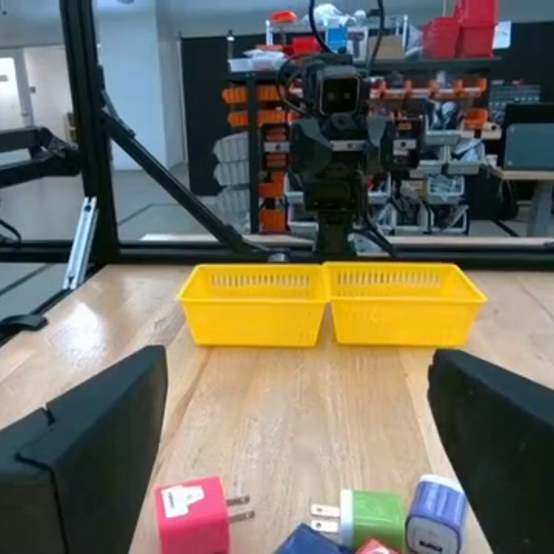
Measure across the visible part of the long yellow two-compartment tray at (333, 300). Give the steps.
Actual size ≈ 28.6 cm
Edges: (182, 303), (482, 303)
Apparent size = 482 − 182 = 300 px
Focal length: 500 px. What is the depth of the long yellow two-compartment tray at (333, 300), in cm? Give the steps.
Distance = focal length × actual size ÷ apparent size = 500 × 28.6 ÷ 300 = 47.7 cm
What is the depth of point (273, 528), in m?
0.294
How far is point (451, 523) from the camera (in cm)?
25.9
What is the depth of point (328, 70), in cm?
55.9
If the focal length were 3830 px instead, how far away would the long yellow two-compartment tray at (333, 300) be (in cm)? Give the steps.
Distance = focal length × actual size ÷ apparent size = 3830 × 28.6 ÷ 300 = 365.1 cm
